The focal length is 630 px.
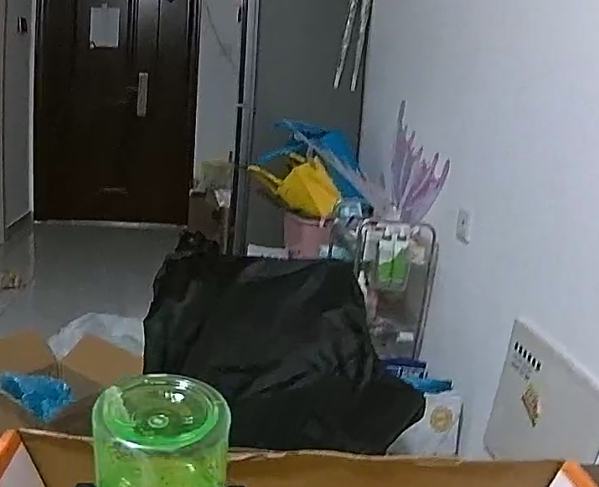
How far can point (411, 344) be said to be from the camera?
1952 millimetres

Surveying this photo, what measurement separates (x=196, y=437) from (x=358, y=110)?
2.805 meters

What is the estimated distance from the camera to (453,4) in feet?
5.943

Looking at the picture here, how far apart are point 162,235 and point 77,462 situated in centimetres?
396.9

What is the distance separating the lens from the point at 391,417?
1.148 m

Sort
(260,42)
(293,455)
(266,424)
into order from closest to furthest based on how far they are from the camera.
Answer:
(293,455)
(266,424)
(260,42)

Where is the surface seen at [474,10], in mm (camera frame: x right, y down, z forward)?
(521, -670, 1669)

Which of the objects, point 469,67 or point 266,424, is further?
point 469,67

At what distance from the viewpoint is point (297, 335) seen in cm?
135.7

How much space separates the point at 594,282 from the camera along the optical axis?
1.111m

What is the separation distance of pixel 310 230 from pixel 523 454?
138.8cm

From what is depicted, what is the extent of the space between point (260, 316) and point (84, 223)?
3.309m

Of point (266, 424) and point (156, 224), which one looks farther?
point (156, 224)

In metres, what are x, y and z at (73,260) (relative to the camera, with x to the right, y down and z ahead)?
(-1.281, 0.079, 3.418)

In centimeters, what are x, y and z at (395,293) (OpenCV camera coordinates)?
(29.1, 14.5, 188.7)

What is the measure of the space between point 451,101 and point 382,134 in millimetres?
663

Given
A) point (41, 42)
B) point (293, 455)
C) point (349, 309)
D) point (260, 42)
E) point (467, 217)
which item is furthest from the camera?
point (41, 42)

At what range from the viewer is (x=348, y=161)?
2.434m

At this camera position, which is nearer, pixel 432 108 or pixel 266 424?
pixel 266 424

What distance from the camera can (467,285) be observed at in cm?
167.0

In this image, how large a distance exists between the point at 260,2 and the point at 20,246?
2.083 metres

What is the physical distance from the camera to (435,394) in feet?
5.318

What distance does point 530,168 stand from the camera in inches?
54.66
